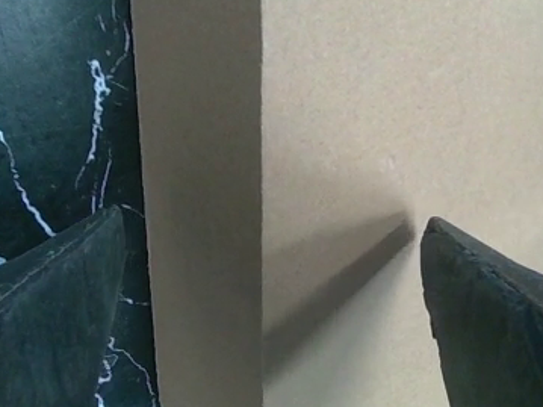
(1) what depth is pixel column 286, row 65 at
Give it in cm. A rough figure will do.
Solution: about 11 centimetres
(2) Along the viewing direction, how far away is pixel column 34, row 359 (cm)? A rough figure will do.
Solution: about 10 centimetres
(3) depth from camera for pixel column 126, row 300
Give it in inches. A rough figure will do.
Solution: about 7 inches
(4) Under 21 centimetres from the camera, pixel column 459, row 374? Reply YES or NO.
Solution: YES
